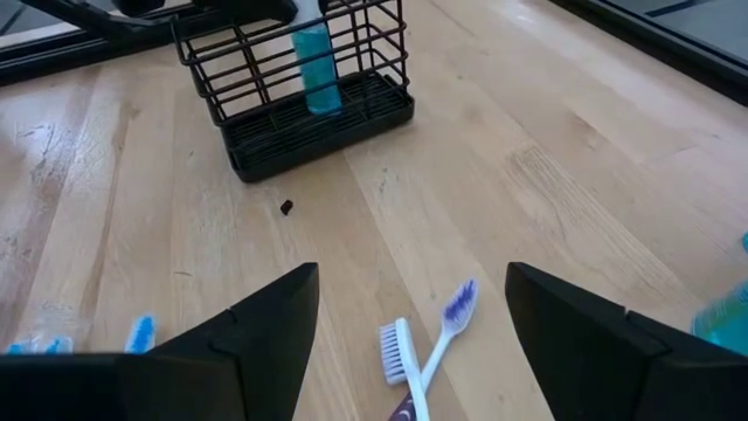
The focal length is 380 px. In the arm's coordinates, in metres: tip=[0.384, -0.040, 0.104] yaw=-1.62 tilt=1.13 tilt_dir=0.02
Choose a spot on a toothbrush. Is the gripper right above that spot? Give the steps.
Toothbrush: pixel (395, 339)
Spot straight below the gripper: (428, 390)
Error right in the image ≈ -0.014 m
Error up in the image ≈ 0.025 m
Image right, in the arm's axes = (cos(yaw), sin(yaw)) = (cos(-1.62), sin(-1.62)) = (-0.049, -0.999)
Image up, in the arm's axes = (-sin(yaw), cos(yaw)) = (0.999, -0.049)
Move = error right × image right + error up × image up = -0.014 × (-0.049, -0.999) + 0.025 × (0.999, -0.049) = (0.026, 0.013) m
Goal = tip + move = (0.384, -0.040) + (0.026, 0.013) = (0.410, -0.027) m
Length of the move = √(0.026² + 0.013²) = 0.029 m
Lined up (within 0.02 m)? 0.029 ≥ 0.02, so no
